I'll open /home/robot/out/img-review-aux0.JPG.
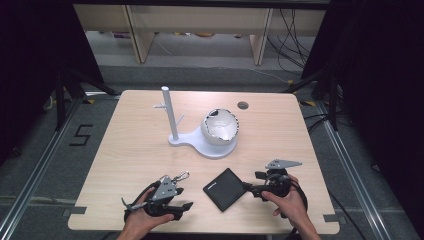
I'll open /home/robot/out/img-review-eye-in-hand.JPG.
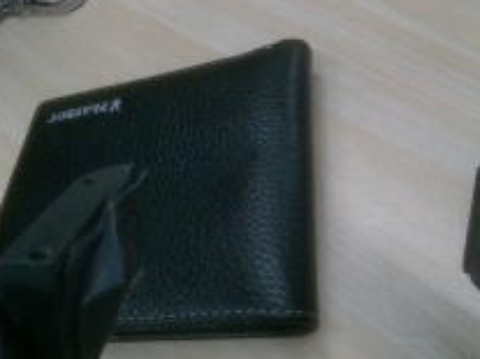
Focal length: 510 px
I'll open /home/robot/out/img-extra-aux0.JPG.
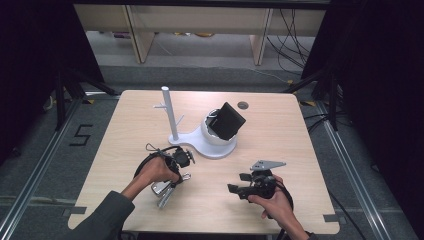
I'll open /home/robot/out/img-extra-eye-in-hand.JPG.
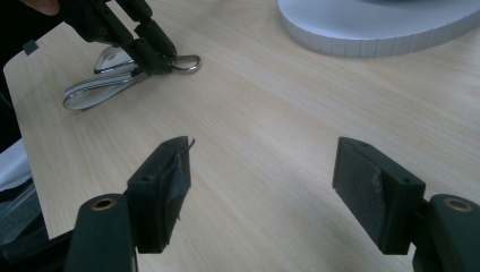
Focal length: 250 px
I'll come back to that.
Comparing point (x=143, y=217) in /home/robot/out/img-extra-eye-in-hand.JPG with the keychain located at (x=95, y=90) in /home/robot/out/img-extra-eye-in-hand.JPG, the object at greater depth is the keychain located at (x=95, y=90) in /home/robot/out/img-extra-eye-in-hand.JPG.
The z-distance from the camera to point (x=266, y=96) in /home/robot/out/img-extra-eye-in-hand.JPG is 187 mm.
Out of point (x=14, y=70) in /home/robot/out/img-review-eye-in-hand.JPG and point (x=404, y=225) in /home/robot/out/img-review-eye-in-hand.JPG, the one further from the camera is point (x=14, y=70) in /home/robot/out/img-review-eye-in-hand.JPG.
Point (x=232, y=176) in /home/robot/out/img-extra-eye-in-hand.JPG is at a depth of 161 mm.
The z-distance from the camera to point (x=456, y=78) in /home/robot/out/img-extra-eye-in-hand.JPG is 148 mm.
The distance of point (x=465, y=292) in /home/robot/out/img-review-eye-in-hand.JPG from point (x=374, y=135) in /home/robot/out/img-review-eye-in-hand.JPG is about 56 mm.
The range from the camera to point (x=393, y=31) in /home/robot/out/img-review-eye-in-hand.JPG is 180 mm.
